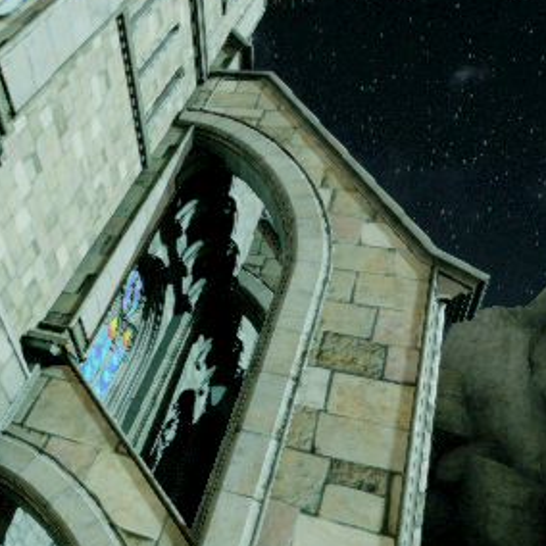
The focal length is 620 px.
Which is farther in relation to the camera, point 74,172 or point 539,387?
point 539,387

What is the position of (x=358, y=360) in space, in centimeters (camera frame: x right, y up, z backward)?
(106, -121, -872)

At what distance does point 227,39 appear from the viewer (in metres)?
16.4

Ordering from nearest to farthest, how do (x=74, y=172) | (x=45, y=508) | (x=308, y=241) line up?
(x=45, y=508) < (x=74, y=172) < (x=308, y=241)

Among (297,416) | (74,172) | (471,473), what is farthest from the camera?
(471,473)

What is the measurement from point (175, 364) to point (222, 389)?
4.66 meters

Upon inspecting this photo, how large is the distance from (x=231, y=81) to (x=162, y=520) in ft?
35.1

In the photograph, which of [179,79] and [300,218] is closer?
[300,218]

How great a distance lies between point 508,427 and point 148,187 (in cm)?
1314

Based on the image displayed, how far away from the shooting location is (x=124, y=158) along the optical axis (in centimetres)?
1131

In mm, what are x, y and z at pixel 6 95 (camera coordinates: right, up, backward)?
(-3053, 2042, -6678)

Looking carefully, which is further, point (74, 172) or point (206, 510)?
point (74, 172)

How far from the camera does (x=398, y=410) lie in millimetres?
8149

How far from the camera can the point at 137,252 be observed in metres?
11.3

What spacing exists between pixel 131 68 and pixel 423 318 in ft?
21.1

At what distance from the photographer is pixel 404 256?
10.3 m

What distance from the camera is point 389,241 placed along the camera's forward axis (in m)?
10.5

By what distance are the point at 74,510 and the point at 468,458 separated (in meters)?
14.7

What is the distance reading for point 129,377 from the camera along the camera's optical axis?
13.2 meters

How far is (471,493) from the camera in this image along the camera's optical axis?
18.1 metres

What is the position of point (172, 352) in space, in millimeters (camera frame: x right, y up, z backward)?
(-2468, -1916, -14427)

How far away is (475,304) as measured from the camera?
10063 mm

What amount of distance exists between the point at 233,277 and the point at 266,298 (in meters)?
1.00
